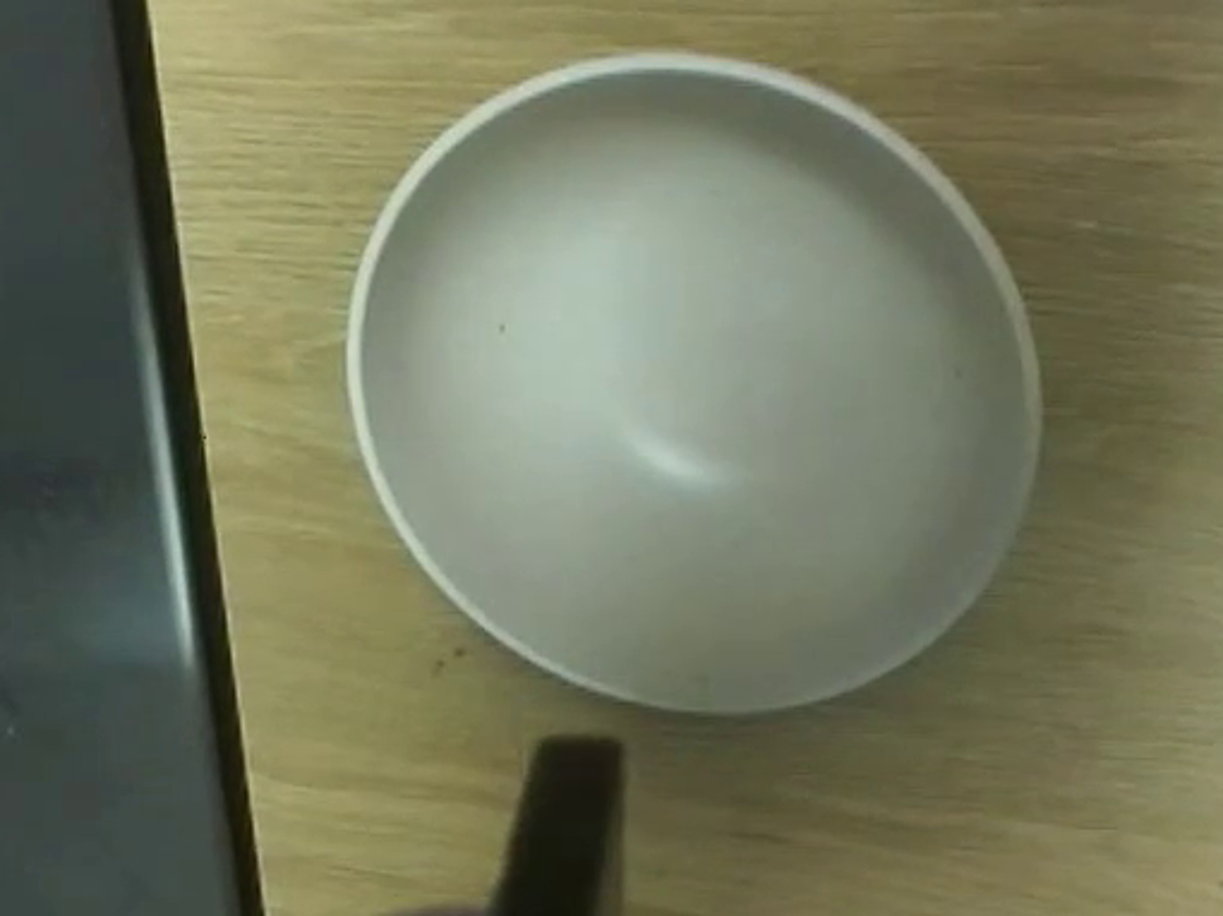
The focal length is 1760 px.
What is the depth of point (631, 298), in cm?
41.2
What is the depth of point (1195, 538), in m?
0.43
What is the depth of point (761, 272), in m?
0.40
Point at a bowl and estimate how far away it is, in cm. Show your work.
Pixel: (696, 382)
Endpoints: (694, 56), (694, 713)
Apparent size = 713 - 56 = 657 px
Real size ≈ 14.2 cm
Distance = focal length × real size / apparent size = 1760 × 14.2 / 657 = 38.0 cm
